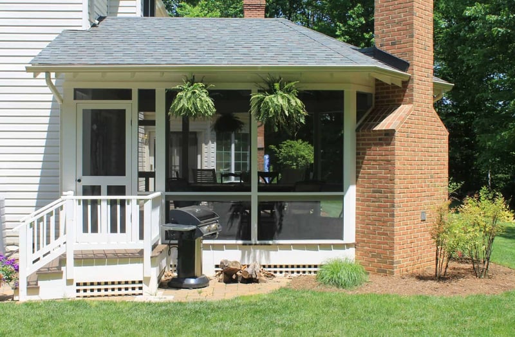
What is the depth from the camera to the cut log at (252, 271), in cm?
683.6
